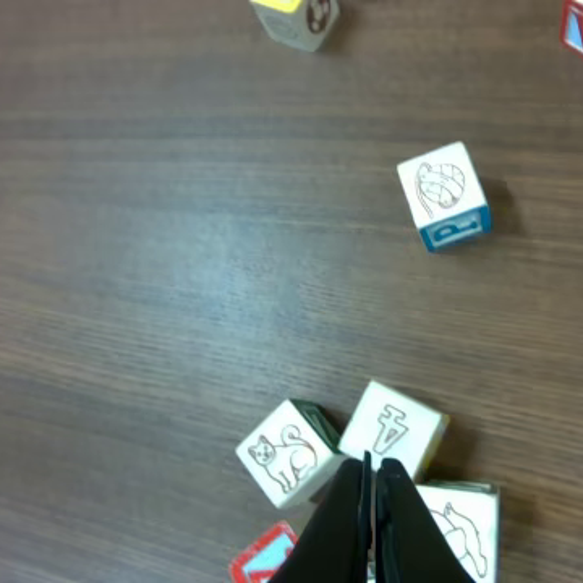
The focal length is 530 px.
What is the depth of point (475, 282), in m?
0.230
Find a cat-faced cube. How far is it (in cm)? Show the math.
Pixel: (397, 428)
Edges: (353, 414), (433, 454)
Span in pixels = √((433 - 353)² + (454 - 414)²) = 89 px
Actual span ≈ 3.3 cm
Depth = focal length × actual span / span in pixels = 530 × 3.3 / 89 = 19.7 cm
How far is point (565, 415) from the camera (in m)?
0.208
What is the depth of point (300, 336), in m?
0.244
